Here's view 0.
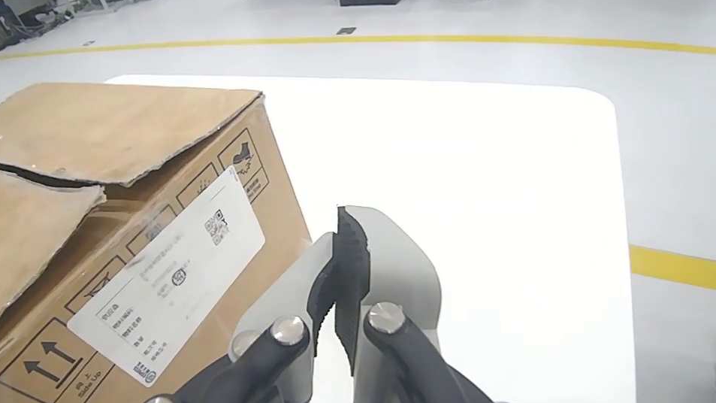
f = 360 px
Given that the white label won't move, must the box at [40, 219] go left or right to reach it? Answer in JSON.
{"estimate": "right"}
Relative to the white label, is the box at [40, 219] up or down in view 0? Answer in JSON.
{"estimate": "up"}
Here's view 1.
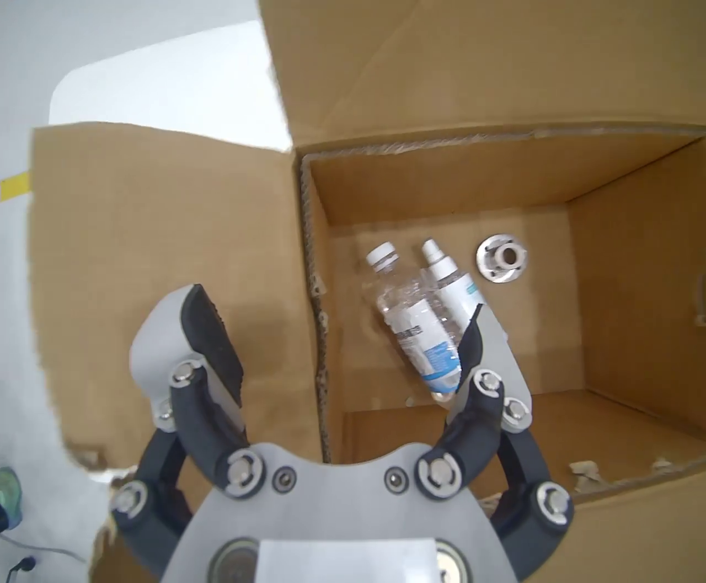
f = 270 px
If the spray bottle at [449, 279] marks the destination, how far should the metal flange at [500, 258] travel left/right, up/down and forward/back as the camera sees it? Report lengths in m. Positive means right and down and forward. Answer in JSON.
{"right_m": -0.064, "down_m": 0.025, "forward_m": -0.012}
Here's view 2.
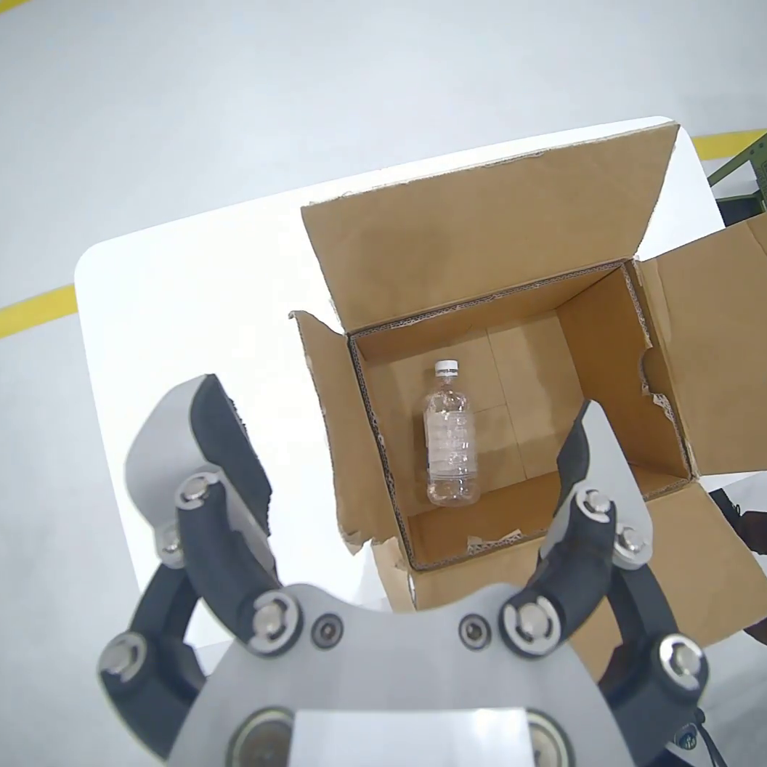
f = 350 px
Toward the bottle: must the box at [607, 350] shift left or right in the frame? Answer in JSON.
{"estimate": "left"}
